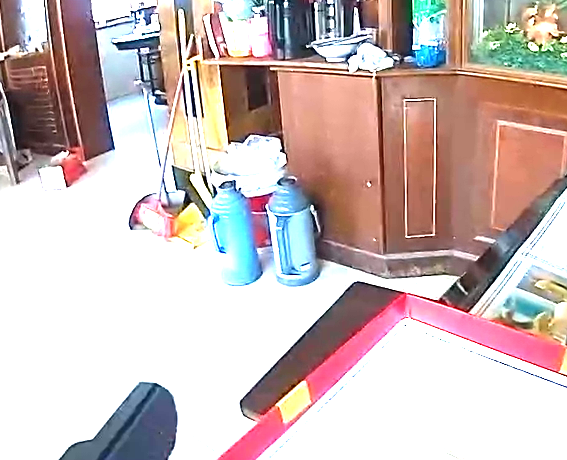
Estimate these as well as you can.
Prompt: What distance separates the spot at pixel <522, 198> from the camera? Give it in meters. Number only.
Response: 1.44

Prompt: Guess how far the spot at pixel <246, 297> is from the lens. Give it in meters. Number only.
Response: 1.76

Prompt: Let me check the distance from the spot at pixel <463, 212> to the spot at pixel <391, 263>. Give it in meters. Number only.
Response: 0.30

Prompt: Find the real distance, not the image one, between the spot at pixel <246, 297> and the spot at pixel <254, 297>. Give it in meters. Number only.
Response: 0.03

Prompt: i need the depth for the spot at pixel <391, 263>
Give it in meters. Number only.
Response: 1.72

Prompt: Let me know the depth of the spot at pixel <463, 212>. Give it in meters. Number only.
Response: 1.61

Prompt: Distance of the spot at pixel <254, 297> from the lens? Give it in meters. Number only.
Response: 1.75

